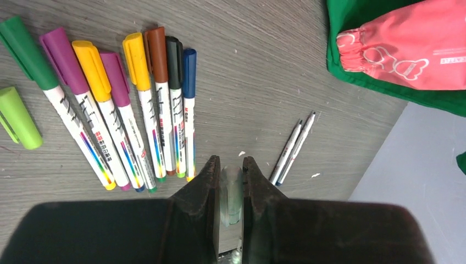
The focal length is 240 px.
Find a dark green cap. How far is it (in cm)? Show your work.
Pixel: (16, 38)
Edges: (16, 62), (39, 48)
Span in pixels = √((39 - 16)² + (62 - 48)²) = 27 px
Real span ≈ 1.6 cm
Distance from the camera = focal length · real span / span in pixels = 240 · 1.6 / 27 = 14.2 cm
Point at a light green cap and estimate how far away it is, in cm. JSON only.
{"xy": [16, 122], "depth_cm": 14.8}
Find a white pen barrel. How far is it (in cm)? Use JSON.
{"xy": [54, 93], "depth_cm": 15.3}
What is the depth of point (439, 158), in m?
0.56
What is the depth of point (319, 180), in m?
0.50
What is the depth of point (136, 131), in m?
0.20
